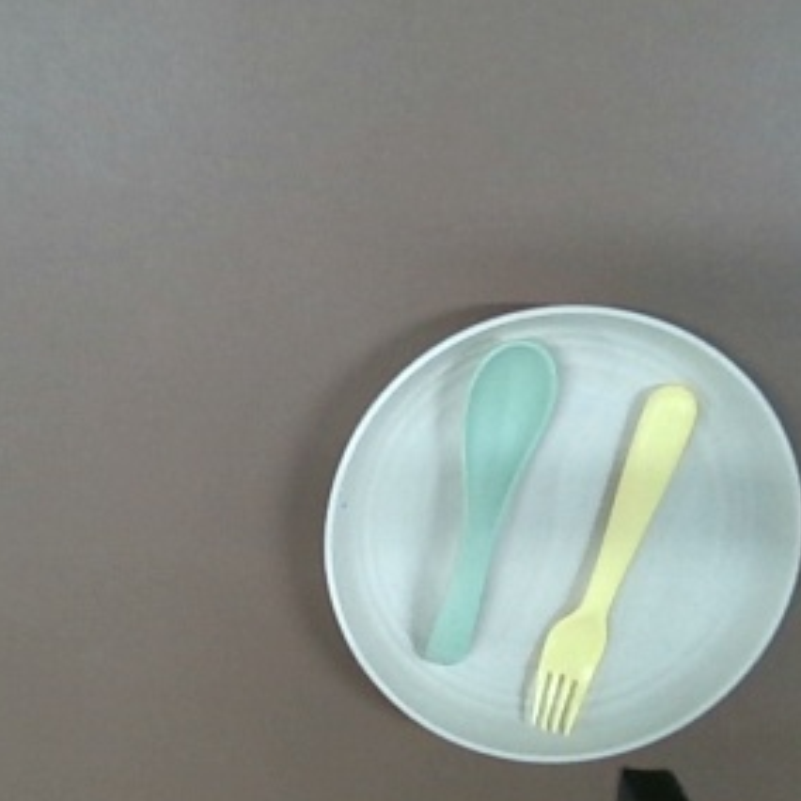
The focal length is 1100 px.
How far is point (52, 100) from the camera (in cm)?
43.1
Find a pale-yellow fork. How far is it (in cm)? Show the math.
Pixel: (610, 557)
Edge pixels: (541, 730), (678, 383)
Size in pixels = sqrt((678 - 541)**2 + (730 - 383)**2) = 373 px
Actual size ~ 16.3 cm
Depth = focal length * actual size / size in pixels = 1100 * 16.3 / 373 = 48.1 cm
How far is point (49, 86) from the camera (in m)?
0.430
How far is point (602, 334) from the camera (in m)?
0.452
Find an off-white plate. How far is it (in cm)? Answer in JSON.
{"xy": [743, 497], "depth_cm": 46.6}
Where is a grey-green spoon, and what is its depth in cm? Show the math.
Pixel: (489, 492)
Edge pixels: (432, 661), (528, 342)
Size in pixels = sqrt((528 - 432)**2 + (661 - 342)**2) = 333 px
Actual size ~ 14.6 cm
Depth = focal length * actual size / size in pixels = 1100 * 14.6 / 333 = 48.2 cm
